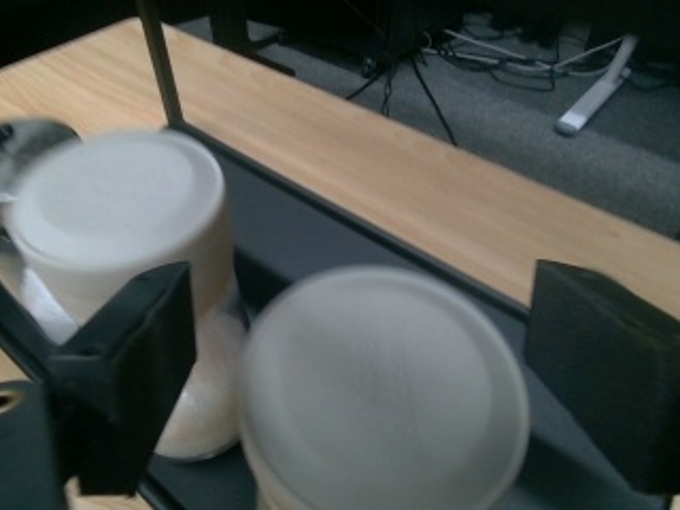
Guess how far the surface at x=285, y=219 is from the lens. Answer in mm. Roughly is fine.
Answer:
295 mm.
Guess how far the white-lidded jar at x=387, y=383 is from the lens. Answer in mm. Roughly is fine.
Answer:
86 mm.
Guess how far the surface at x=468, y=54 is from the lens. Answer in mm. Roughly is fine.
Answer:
1952 mm.
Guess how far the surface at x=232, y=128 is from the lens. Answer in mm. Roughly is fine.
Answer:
374 mm.
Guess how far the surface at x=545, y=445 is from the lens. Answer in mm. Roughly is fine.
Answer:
213 mm.
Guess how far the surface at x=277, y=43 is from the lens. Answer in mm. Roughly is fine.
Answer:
1861 mm.
